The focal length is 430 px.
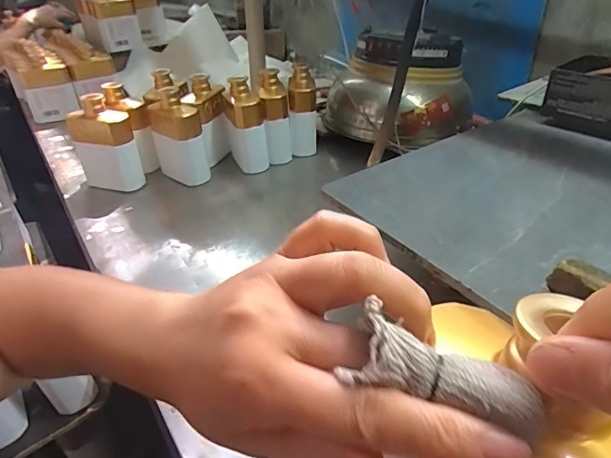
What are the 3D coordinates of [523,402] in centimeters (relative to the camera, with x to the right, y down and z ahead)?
(6.5, 5.2, 12.8)

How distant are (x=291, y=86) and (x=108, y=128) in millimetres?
328

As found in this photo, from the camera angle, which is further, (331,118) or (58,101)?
(58,101)

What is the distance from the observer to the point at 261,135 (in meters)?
0.80

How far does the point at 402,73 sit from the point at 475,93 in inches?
16.69

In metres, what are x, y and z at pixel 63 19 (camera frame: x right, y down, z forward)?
(-0.706, -0.612, 1.259)

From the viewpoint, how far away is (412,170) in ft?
1.75

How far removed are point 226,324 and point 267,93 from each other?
2.254 feet

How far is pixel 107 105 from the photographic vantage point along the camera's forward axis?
77.2 centimetres

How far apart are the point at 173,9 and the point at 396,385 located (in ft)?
5.57

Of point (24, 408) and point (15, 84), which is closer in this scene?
point (24, 408)

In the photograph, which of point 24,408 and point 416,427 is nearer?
point 416,427

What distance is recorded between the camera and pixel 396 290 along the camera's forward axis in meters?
0.15

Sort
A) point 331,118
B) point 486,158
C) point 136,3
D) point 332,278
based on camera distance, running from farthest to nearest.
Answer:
point 136,3, point 331,118, point 486,158, point 332,278

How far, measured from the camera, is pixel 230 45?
1.21m

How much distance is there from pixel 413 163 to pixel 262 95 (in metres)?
0.35

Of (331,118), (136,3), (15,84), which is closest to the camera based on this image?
(331,118)

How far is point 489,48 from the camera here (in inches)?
37.09

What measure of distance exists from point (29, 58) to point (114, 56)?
20.0cm

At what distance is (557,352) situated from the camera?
0.12 meters

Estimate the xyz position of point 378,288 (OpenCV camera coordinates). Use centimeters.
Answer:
(2.5, 2.0, 14.6)

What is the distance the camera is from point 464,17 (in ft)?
2.90

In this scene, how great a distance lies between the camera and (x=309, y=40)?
130.2cm
